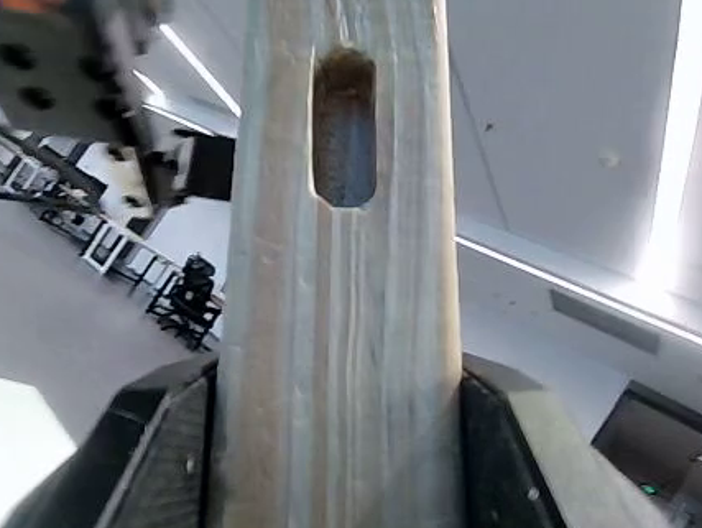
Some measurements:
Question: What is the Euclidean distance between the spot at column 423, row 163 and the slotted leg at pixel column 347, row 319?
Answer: roughly 34 mm

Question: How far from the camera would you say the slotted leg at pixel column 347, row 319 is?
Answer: roughly 86 mm

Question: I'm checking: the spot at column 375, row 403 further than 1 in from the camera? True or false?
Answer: true

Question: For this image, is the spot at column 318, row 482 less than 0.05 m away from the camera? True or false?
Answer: false

